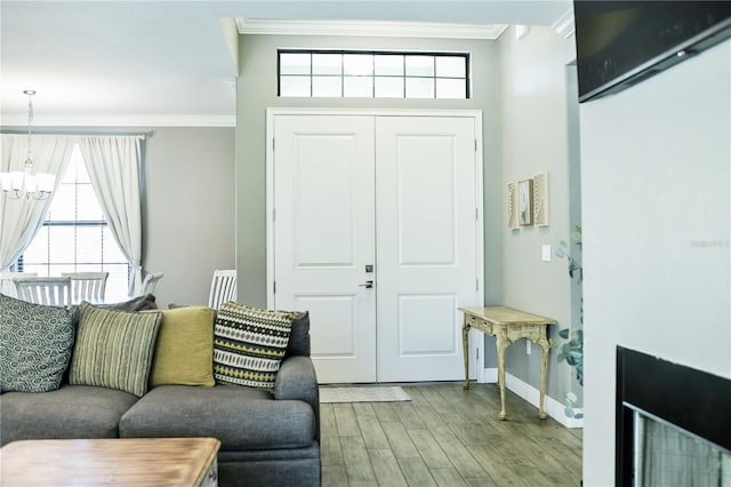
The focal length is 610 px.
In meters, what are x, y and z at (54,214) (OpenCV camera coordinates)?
(-3.46, -0.32, 6.75)

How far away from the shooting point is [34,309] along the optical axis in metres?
3.09

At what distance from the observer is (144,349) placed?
3.05 meters

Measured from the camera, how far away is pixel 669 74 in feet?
5.28

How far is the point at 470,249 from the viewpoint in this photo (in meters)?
5.13

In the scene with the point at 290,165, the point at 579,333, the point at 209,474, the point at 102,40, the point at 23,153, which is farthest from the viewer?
the point at 23,153

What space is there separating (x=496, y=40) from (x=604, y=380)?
384 cm

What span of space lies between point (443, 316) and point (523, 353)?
78 cm

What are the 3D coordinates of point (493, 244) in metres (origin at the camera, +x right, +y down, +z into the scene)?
(1.09, 0.00, 5.14)

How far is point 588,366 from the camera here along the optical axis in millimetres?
2145

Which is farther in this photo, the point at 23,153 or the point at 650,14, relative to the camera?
the point at 23,153

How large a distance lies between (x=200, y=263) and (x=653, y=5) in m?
5.93

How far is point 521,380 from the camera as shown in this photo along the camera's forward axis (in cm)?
462

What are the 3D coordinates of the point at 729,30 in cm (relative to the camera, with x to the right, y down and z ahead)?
(79, -46, 132)

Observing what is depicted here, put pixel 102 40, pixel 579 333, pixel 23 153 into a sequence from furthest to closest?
1. pixel 23 153
2. pixel 102 40
3. pixel 579 333

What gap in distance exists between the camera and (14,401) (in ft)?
9.02

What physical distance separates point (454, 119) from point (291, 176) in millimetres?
1446

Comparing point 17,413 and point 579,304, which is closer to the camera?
point 17,413

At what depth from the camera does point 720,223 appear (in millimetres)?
1409

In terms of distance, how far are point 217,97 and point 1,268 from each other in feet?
10.2

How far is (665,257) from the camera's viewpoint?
5.38ft

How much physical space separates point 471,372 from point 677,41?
3964mm

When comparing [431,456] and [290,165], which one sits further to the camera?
[290,165]
